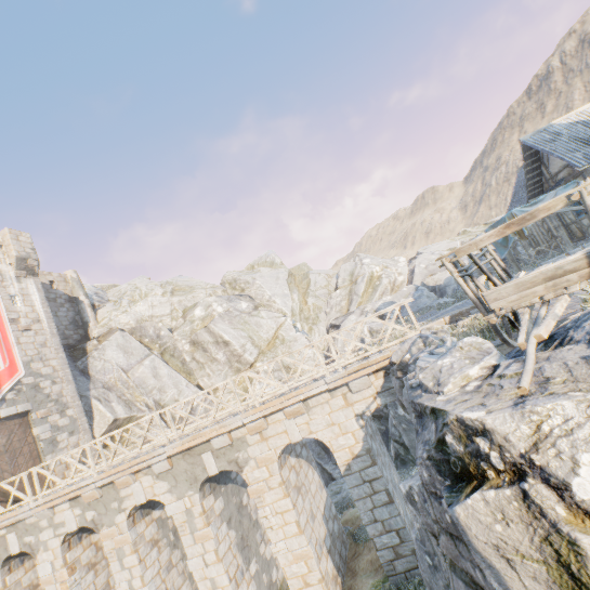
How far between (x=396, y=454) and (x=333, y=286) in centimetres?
2049

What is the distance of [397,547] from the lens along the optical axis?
10.2 metres

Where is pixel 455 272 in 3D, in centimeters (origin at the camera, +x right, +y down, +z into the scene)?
(215, -30, 468)

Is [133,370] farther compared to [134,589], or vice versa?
[133,370]

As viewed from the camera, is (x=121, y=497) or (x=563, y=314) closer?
(x=563, y=314)

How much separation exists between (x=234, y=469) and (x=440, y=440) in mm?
9719

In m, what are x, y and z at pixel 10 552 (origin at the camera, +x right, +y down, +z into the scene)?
(-10.81, 9.79, 12.95)

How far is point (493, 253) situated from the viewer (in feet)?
19.9

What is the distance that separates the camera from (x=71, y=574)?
41.0ft

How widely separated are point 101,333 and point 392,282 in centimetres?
2478

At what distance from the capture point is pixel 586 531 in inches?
82.0

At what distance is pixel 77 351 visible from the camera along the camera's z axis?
2488 cm

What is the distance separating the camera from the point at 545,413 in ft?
7.77

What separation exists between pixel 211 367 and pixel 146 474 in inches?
651

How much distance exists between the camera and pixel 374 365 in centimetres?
1034

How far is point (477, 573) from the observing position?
3443 mm

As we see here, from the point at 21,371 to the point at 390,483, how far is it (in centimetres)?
1853

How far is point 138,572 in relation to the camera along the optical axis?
11.8 m

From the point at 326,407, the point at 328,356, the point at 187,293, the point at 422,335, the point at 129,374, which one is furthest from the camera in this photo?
the point at 187,293

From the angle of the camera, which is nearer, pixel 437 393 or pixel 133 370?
pixel 437 393

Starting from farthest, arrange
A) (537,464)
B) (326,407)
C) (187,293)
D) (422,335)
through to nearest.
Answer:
(187,293) > (326,407) > (422,335) > (537,464)

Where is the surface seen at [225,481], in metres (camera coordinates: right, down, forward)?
(-2.70, 7.25, 13.43)

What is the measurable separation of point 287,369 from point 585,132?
23.2 meters
